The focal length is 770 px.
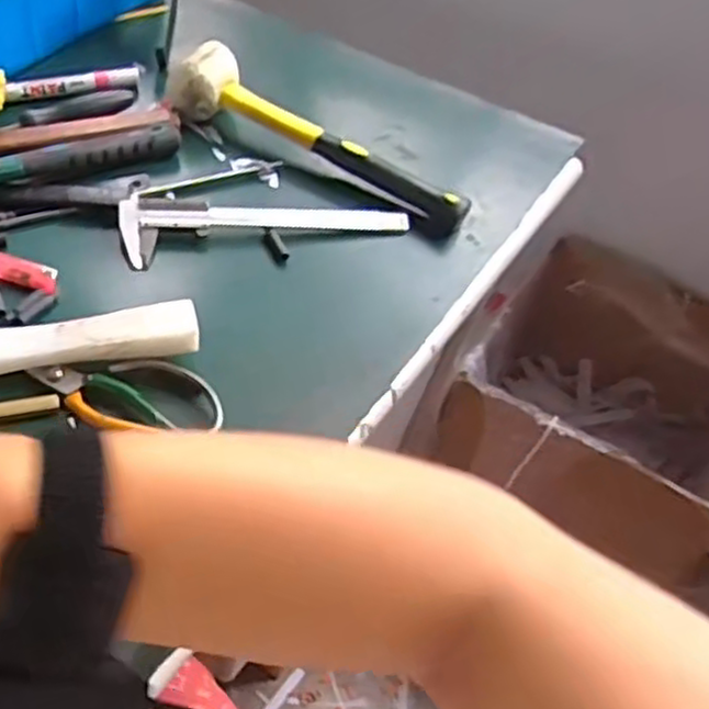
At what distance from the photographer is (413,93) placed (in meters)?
0.983

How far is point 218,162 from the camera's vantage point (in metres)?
0.717

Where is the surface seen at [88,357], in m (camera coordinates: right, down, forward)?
(-0.182, 0.002, 0.503)

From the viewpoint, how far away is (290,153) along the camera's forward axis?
28.42 inches

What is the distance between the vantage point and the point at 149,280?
1.983ft

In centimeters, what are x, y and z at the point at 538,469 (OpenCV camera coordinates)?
(21.2, 15.4, 102.6)

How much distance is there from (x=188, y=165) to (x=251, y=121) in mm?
69

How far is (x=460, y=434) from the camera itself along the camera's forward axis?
1054 millimetres

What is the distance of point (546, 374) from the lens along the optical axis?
140.8 centimetres

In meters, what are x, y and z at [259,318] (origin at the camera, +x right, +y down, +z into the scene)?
(-0.083, -0.024, 0.633)

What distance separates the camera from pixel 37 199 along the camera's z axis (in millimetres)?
620

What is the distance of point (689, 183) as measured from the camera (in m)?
1.483

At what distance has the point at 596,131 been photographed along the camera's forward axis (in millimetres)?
1543

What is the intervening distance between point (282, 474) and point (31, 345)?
337mm
